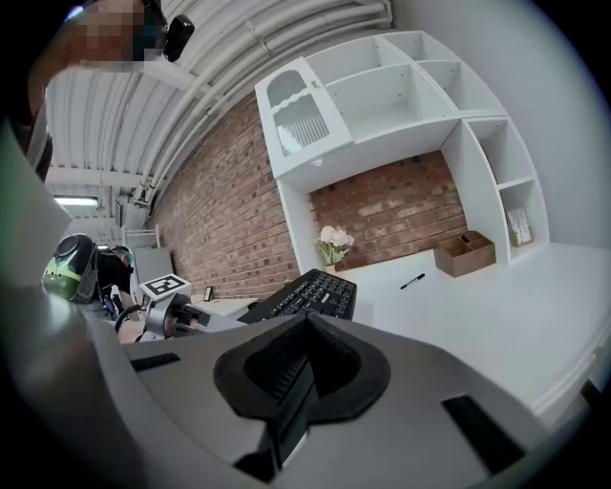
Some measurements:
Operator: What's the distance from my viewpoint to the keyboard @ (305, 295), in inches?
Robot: 11.0 inches.
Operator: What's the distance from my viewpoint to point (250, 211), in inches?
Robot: 38.8 inches.
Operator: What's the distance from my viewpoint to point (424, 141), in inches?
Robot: 15.9 inches.
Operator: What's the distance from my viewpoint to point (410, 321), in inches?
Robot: 11.2 inches.
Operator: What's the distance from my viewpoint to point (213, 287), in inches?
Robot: 49.5 inches.
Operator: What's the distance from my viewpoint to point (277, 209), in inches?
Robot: 35.1 inches.
